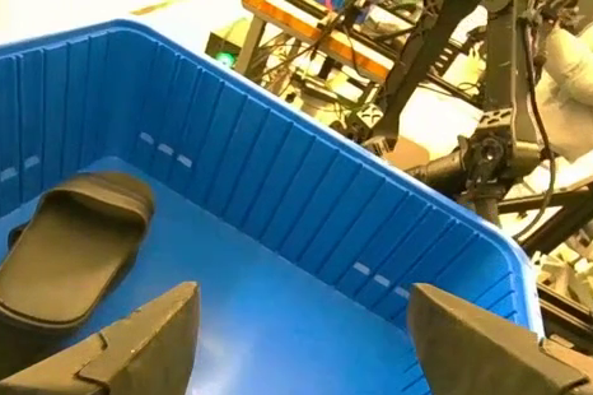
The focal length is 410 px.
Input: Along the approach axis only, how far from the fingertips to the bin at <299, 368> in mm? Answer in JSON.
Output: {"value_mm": 303}
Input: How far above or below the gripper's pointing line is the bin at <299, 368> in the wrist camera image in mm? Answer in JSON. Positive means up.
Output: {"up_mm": -258}
